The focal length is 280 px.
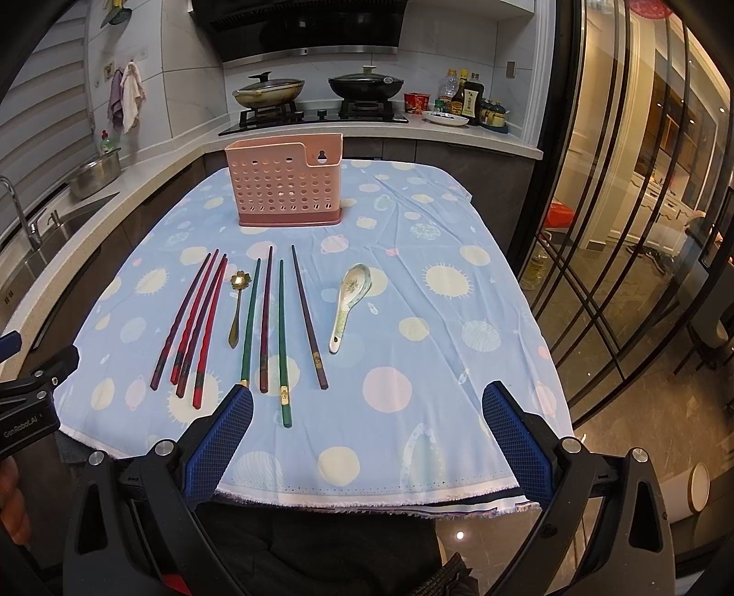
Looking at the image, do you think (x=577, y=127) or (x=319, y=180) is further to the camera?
(x=577, y=127)

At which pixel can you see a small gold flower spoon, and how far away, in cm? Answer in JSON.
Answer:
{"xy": [236, 307], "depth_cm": 32.3}

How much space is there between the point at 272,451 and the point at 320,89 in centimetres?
157.0

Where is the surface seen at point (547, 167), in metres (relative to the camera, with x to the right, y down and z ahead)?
(0.738, -0.586, 0.902)

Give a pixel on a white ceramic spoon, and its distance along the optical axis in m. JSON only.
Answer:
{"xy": [350, 302], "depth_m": 0.334}

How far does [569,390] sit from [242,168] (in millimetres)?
1299

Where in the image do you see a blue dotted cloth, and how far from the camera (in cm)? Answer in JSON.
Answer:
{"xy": [413, 274], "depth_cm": 37.5}

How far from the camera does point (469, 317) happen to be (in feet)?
1.08

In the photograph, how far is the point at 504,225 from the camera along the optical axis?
114.5 centimetres

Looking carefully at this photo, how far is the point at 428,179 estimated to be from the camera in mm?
630

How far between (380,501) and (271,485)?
8.9 centimetres

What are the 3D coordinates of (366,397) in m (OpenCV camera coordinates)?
(-0.002, 0.082, 0.253)

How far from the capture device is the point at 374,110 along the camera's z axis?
39.46 inches

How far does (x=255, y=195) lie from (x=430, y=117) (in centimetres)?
89.8

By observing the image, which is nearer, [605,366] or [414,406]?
[414,406]

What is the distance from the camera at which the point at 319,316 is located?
1.049 feet

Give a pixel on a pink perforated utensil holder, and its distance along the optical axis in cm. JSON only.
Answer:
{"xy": [285, 183], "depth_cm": 40.1}

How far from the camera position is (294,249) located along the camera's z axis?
0.40m

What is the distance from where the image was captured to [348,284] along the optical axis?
347mm

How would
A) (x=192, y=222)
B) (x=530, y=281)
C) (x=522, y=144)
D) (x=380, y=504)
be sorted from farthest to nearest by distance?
(x=530, y=281), (x=522, y=144), (x=192, y=222), (x=380, y=504)

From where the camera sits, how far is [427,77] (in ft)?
3.60
